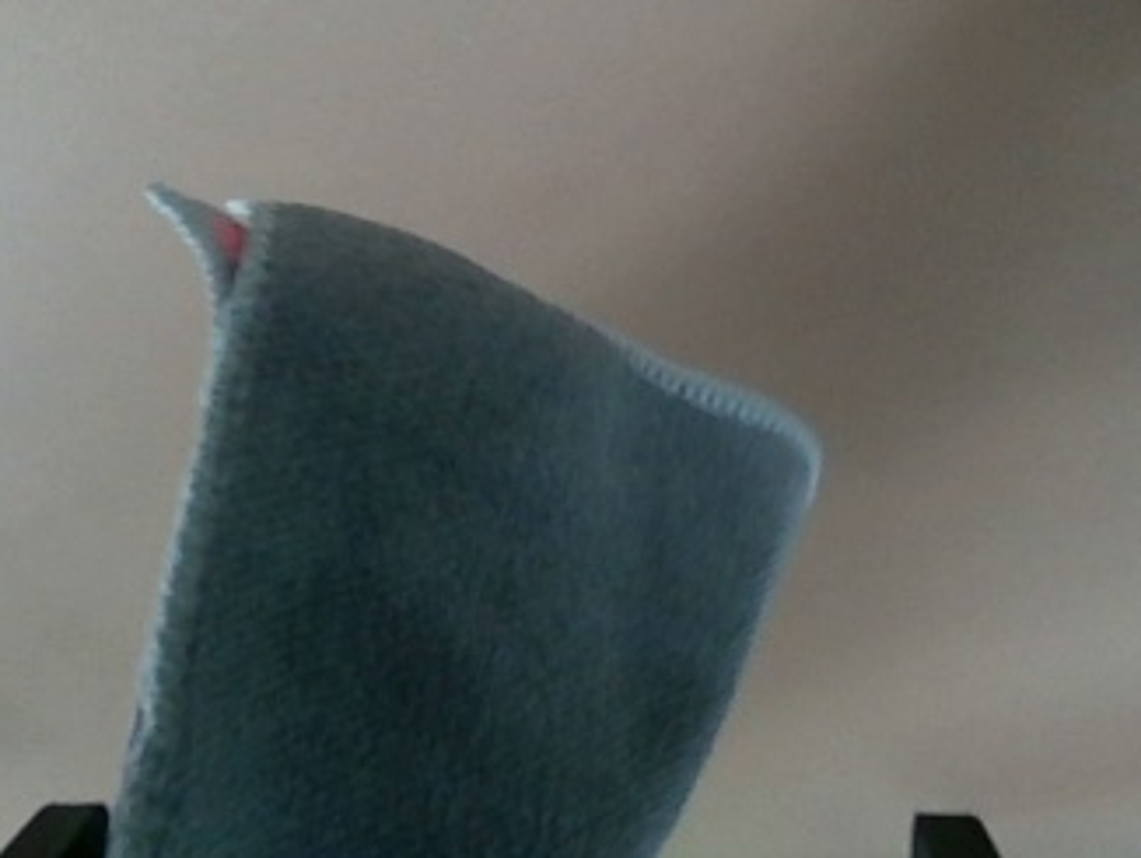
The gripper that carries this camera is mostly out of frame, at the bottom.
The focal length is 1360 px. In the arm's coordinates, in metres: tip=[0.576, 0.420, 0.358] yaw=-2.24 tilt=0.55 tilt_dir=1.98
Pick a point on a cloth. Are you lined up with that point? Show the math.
Cloth: pixel (432, 695)
Where the gripper would land: (534, 814)
Error right in the image ≈ -0.014 m
Error up in the image ≈ 0.012 m
Image right, in the arm's axes = (cos(yaw), sin(yaw)) = (cos(-2.24), sin(-2.24)) = (-0.620, -0.784)
Image up, in the arm's axes = (-sin(yaw), cos(yaw)) = (0.784, -0.620)
Move = error right * image right + error up * image up = -0.014 * (-0.620, -0.784) + 0.012 * (0.784, -0.620) = (0.018, 0.004) m
Target = tip + move = (0.576, 0.420) + (0.018, 0.004) = (0.594, 0.424) m
Distance to move = sqrt(0.018^2 + 0.004^2) = 0.018 m
Lined up (within 0.02 m)? 0.018 < 0.02, so yes
